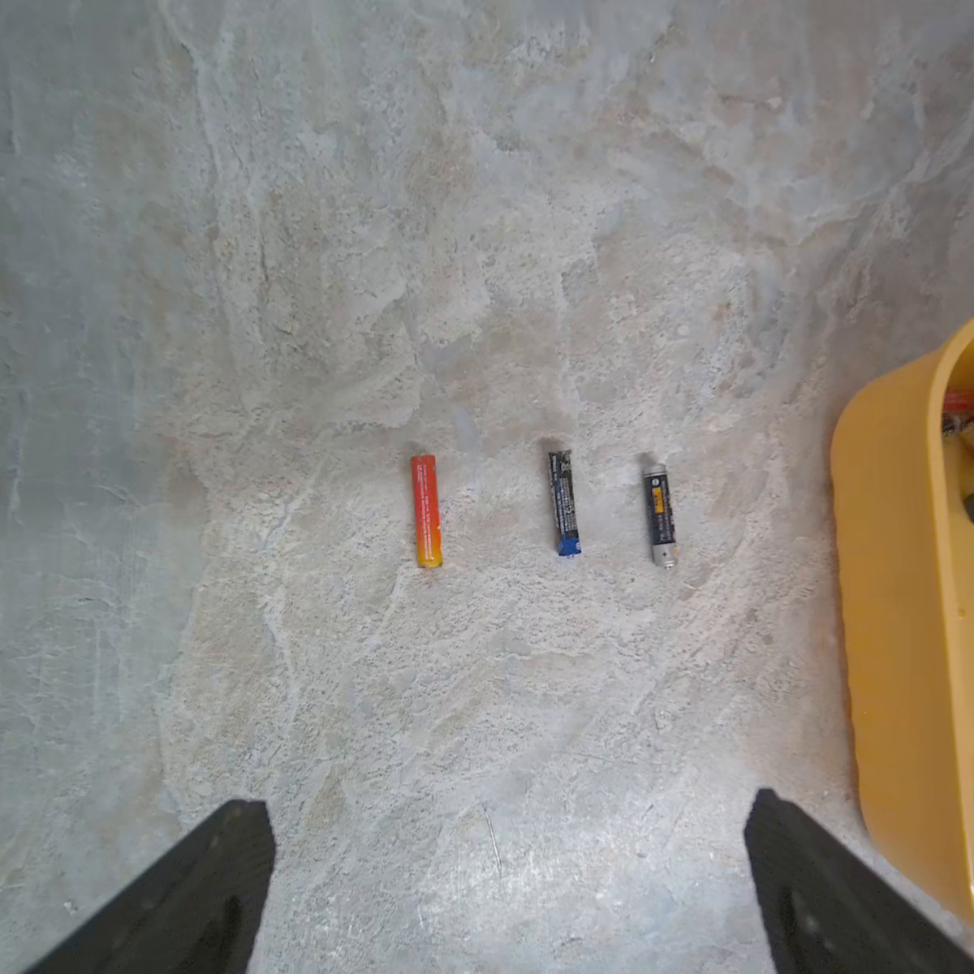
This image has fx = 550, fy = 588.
Centering the claw on the orange battery at pixel 424,464 means moving it 0.037 m left and 0.003 m up.
The small black battery at pixel 657,484 lies ahead of the gripper tips, along the gripper axis, by 0.153 m.
The small black battery at pixel 657,484 lies to the gripper's right.
